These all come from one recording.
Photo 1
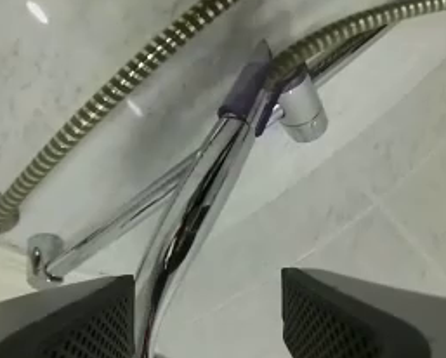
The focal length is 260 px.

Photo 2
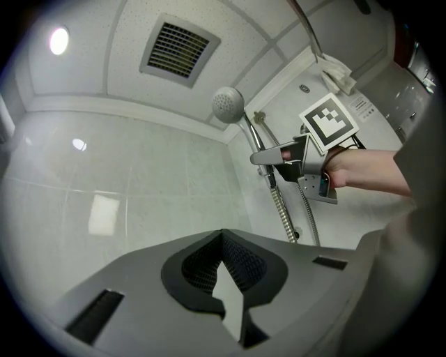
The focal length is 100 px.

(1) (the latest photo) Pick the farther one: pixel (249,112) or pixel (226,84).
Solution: pixel (249,112)
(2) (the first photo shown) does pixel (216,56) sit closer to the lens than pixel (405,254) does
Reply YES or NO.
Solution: YES.
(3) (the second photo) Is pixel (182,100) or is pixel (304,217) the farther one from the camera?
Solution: pixel (182,100)
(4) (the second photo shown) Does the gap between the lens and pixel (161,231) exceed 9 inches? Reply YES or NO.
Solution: YES.
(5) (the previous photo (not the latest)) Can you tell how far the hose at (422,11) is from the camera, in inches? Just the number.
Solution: 6.2
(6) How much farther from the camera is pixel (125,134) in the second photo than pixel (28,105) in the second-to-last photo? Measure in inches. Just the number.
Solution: 7.5
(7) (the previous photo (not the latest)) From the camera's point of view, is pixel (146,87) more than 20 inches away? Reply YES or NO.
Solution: NO.
